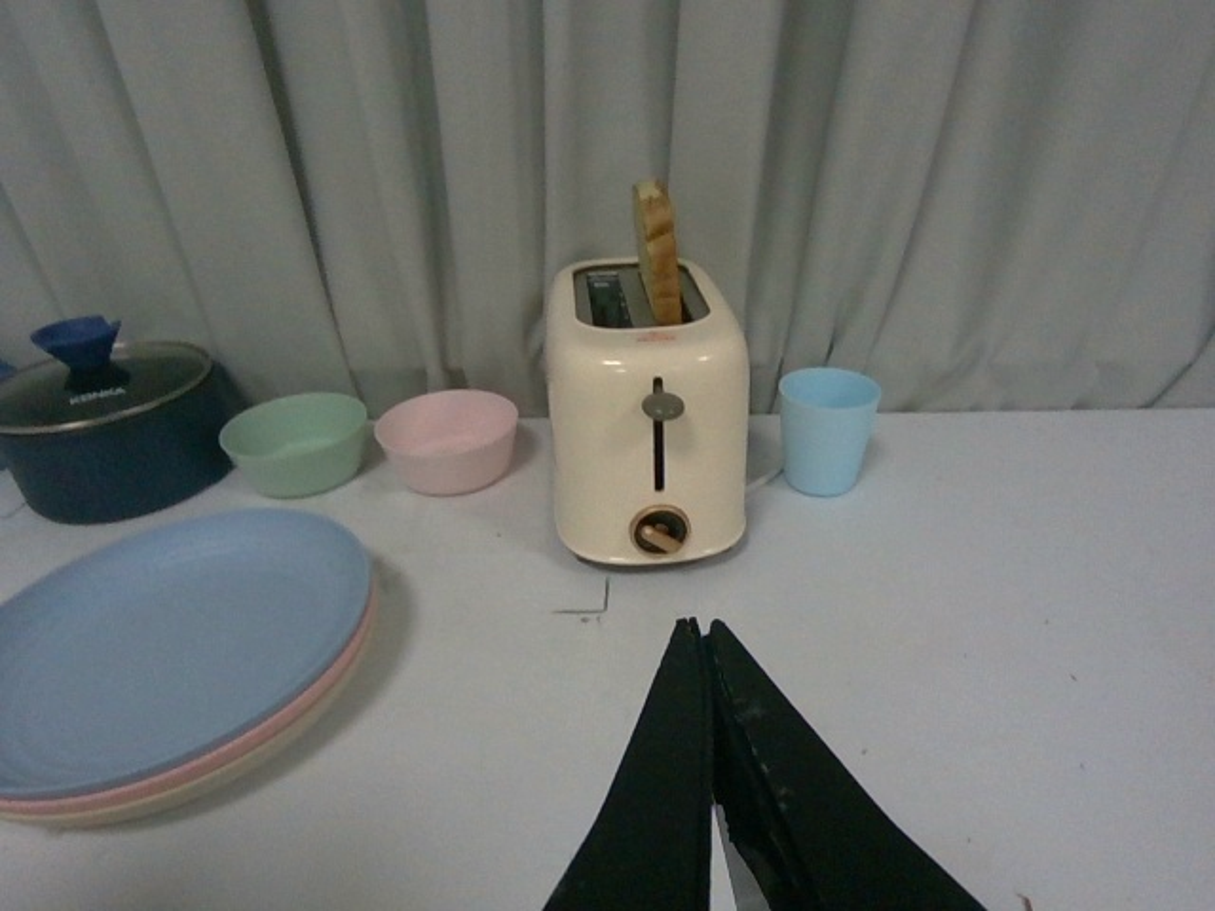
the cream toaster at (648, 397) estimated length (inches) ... 8
